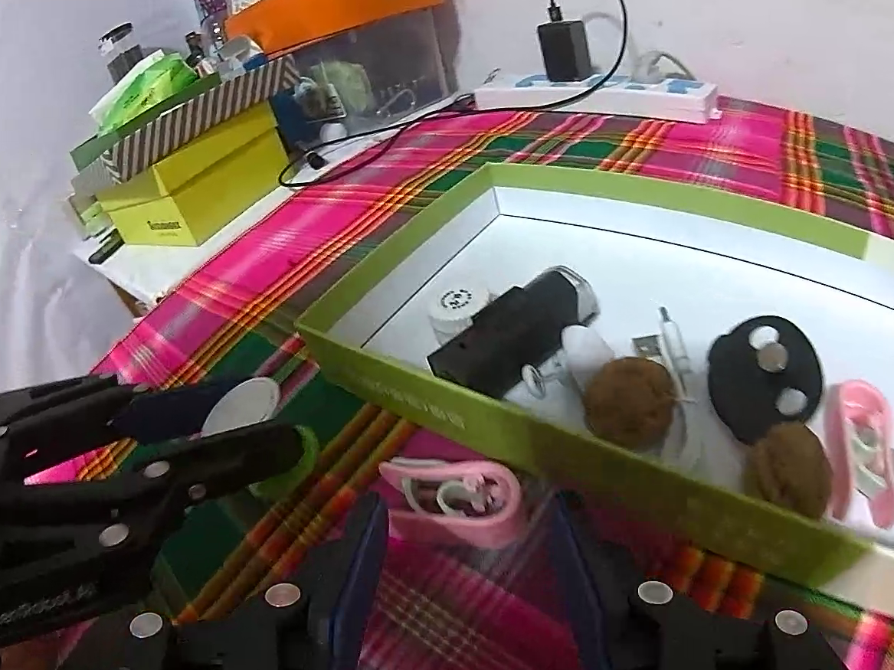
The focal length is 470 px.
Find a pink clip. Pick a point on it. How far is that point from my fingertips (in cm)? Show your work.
Where the fingertips would meet: pixel (467, 515), depth: about 12.9 cm
Pink clip: pixel (458, 495), depth: about 13.9 cm
Forward = object depth - fingertip depth = 13.9 - 12.9 = 1.0 cm
Right of the fingertips: about -0.3 cm
Down from the fingertips: about -0.3 cm
Distance = sqrt(forward^2 + right^2 + down^2) = sqrt(1.0^2 + (-0.3)^2 + (-0.3)^2) = 1.1 cm
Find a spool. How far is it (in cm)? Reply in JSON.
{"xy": [241, 405], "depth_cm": 15.1}
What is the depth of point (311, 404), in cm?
20.1
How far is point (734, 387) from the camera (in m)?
0.136
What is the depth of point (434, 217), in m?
0.225
